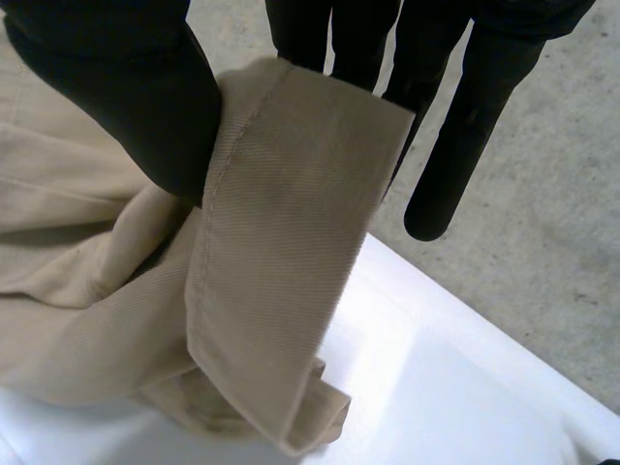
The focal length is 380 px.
Measure point (582,55) to point (529,96), straight line.
Options: 2cm | 15cm | 7cm | 3cm
=> 7cm
is point (582,55) further away than 30cm from cam
Options: No | Yes
=> Yes
In this picture, how far from the camera is point (529,96)?
Options: 52cm | 112cm | 24cm
=> 52cm
How far away from the viewer does point (617,314) sit?
Options: 51cm | 108cm | 24cm
=> 51cm
